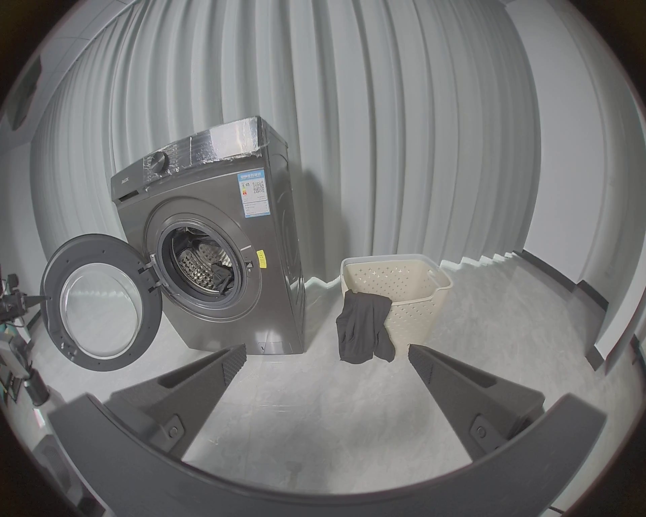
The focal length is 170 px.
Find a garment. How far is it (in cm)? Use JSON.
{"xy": [364, 327], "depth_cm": 50.2}
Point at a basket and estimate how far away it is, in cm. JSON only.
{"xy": [420, 293], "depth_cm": 72.9}
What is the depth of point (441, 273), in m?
0.586
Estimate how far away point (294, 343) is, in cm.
65.5
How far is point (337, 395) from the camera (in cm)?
53.4
